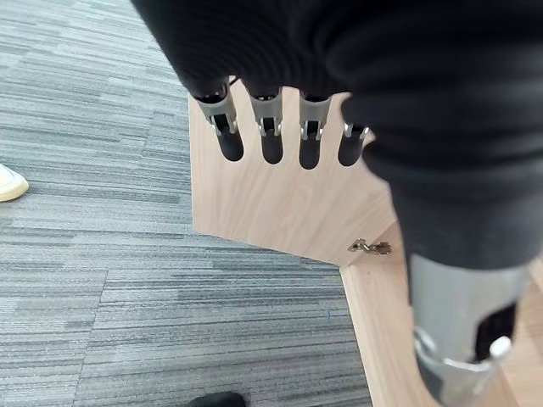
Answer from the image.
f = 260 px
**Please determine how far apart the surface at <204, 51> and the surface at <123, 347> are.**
about 0.575 m

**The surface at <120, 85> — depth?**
about 0.906 m

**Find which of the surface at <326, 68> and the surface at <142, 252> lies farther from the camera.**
the surface at <142, 252>

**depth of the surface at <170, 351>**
about 0.508 m

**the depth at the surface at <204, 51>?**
about 0.070 m

